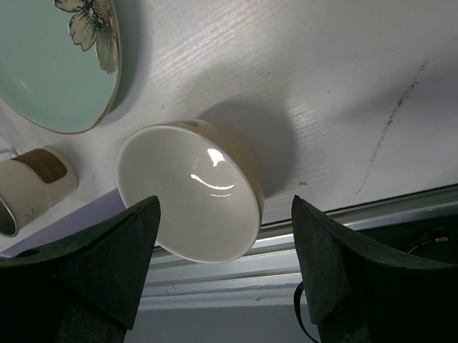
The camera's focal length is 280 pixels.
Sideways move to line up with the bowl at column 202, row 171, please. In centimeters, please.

2.5 centimeters left

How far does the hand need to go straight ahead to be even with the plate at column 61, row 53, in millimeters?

159 millimeters

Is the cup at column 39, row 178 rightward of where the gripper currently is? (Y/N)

N

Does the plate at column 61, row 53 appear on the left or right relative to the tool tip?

Left

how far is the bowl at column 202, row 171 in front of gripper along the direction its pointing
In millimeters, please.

87 millimeters

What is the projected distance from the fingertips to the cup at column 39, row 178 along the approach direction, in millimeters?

101 millimeters

